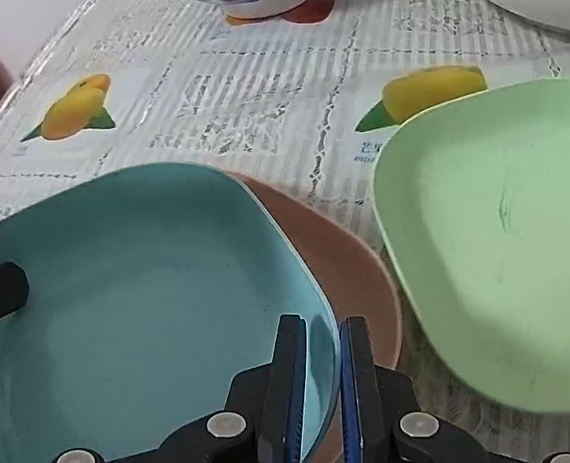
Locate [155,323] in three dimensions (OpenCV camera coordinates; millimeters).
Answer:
(-47, 33, 168)

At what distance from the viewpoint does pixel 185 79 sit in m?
0.31

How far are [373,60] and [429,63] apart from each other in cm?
3.4

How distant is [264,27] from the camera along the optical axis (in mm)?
327

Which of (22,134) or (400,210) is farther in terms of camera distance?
(22,134)

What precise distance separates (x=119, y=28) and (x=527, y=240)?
1.186ft

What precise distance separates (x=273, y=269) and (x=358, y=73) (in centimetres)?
17.0

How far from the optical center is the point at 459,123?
0.21 m

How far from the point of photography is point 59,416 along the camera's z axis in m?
0.15

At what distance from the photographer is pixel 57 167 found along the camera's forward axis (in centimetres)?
28.8

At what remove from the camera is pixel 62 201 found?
0.597ft

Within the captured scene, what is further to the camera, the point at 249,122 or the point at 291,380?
the point at 249,122

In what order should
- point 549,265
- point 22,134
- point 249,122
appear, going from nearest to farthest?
1. point 549,265
2. point 249,122
3. point 22,134

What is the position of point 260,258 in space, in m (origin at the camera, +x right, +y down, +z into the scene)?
(-0.008, 0.009, 0.157)

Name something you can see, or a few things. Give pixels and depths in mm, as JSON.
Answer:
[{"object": "green square plate", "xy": [548, 239], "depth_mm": 188}, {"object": "pink plate", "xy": [351, 278], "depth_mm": 176}]

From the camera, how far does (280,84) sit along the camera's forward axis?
284mm

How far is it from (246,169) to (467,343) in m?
0.14

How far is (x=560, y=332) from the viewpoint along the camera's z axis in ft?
0.54
